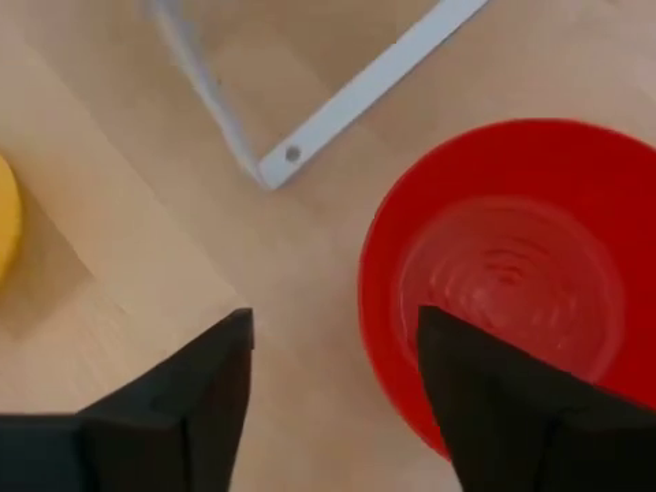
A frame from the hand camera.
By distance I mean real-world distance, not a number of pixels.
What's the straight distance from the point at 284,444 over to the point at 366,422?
3.4 cm.

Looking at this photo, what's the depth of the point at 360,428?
17.9 cm.

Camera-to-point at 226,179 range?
19.8 cm.

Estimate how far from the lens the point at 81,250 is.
19.3 cm.

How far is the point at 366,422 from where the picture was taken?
17.9 cm.

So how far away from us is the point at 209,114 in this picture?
20.3 cm.

